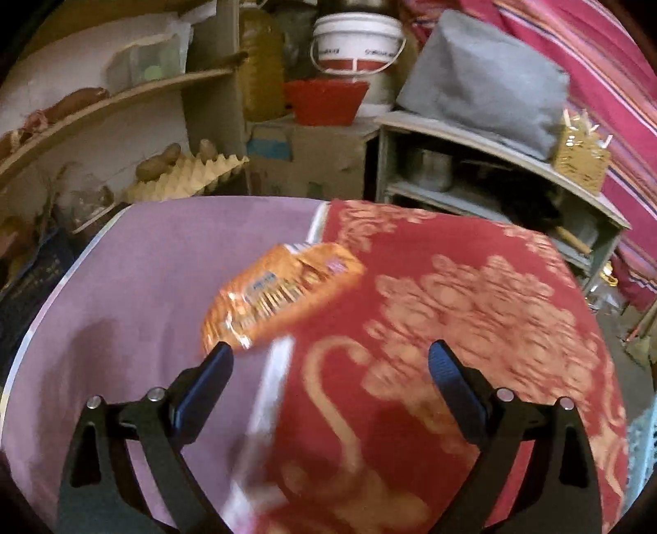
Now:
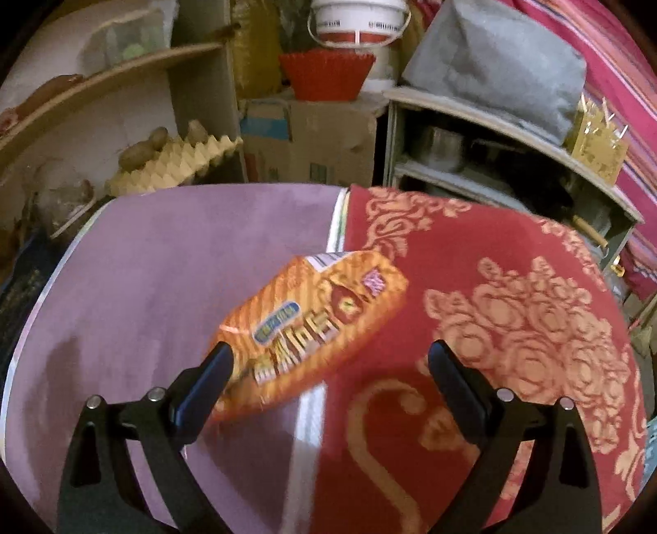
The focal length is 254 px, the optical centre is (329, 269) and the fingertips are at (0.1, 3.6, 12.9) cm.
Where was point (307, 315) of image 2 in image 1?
[282, 283]
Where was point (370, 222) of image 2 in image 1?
[342, 225]
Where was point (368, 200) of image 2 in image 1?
[342, 209]
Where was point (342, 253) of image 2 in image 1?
[312, 244]
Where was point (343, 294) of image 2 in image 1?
[310, 271]
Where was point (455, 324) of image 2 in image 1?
[403, 301]
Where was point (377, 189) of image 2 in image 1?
[353, 202]
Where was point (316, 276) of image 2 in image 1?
[291, 257]
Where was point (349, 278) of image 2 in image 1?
[315, 261]
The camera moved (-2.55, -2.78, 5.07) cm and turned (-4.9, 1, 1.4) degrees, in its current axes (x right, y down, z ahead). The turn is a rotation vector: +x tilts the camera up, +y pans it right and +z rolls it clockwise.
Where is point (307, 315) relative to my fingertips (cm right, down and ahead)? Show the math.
Same point in image 1: (282, 283)
Lens distortion: small
Without the rotation = (282, 283) rotated by (4.9, -1, -1.4) degrees = (278, 262)
Parallax in y = 262 − 315 = -53 px
Pixels from centre = 262 − 269 = -7 px
Depth = (focal length × move down − pixels from centre × move ahead) ÷ parallax = (254 × (-2.78) − (-7) × 5.07) ÷ (-53) = (-706.12 − (-35.49)) ÷ (-53) = -670.63 ÷ (-53) = 12.7 cm
Right of the camera = (x − centre x) × depth ÷ focal length = (307 − 329) × 12.7 ÷ 254 = -1.1 cm
Down from the camera = (y − centre y) × depth ÷ focal length = (315 − 269) × 12.7 ÷ 254 = 2.3 cm
Offset = (right, down, depth) − fingertips = (-1.1, 2.3, 12.7) − (0.1, 3.6, 12.9) = (-1.2, -1.3, -0.2) cm
Is that point where the fingertips would close? maybe
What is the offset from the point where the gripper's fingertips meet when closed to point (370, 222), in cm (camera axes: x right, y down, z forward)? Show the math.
Same point in image 1: (342, 225)
Lens distortion: small
Without the rotation = (342, 225) rotated by (4.9, -1, -1.4) degrees = (336, 202)
Parallax in x = 336 − 370 = -34 px
Pixels from centre = 336 − 329 = 7 px
Depth = (focal length × move right − pixels from centre × move ahead) ÷ parallax = (254 × (-2.55) − 7 × 5.07) ÷ (-34) = (-647.7 − 35.49) ÷ (-34) = -683.19 ÷ (-34) = 20.1 cm
Right of the camera ≈ 3.3 cm
Down from the camera ≈ -3.9 cm
Offset = (right, down, depth) − fingertips = (3.3, -3.9, 20.1) − (0.1, 3.6, 12.9) = (3.2, -7.5, 7.2) cm
Is that point where the fingertips would close? no
